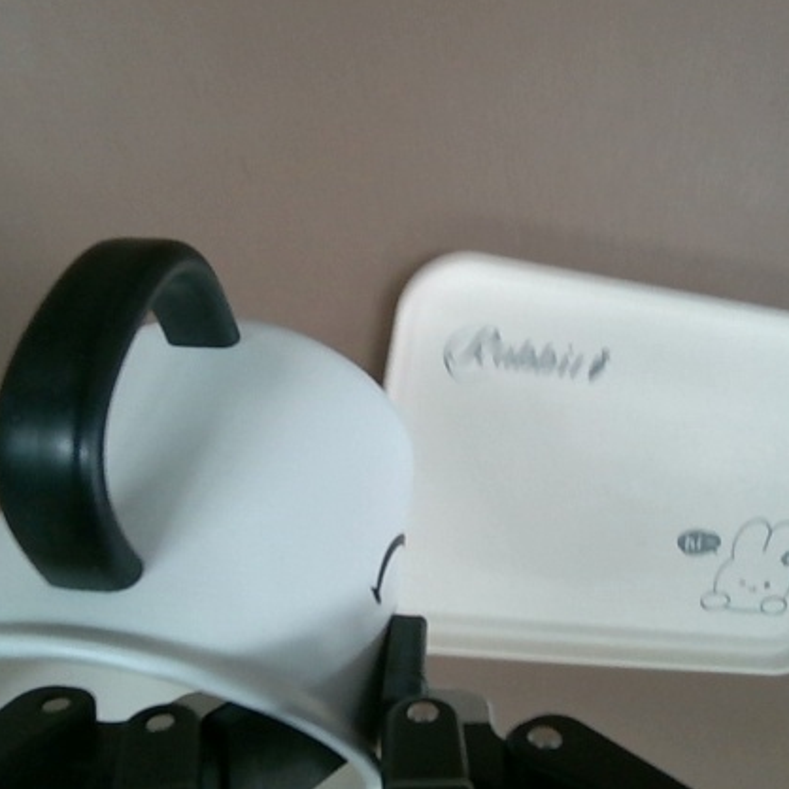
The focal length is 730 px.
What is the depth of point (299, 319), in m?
0.357
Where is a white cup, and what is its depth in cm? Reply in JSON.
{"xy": [244, 486], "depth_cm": 12.7}
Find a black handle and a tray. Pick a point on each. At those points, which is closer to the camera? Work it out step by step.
Black handle: pixel (55, 399), depth ≈ 9.1 cm
Tray: pixel (654, 476), depth ≈ 41.0 cm
Comparison: 9.1 < 41.0
Answer: black handle
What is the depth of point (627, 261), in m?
0.372
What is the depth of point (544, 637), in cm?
43.1
